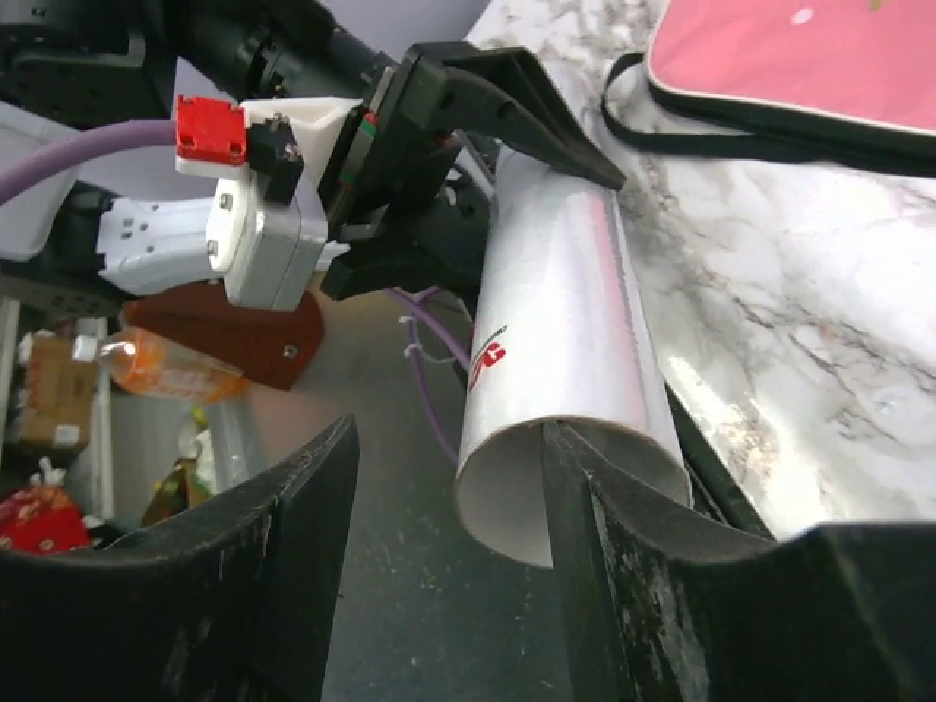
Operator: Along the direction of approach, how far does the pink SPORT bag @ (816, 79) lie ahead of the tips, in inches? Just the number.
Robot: 9.9
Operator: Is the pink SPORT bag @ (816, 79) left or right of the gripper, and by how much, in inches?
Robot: right: 8.2
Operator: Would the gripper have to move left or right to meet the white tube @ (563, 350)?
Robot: right
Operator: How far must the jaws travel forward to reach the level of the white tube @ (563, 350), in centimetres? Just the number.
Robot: 2.9
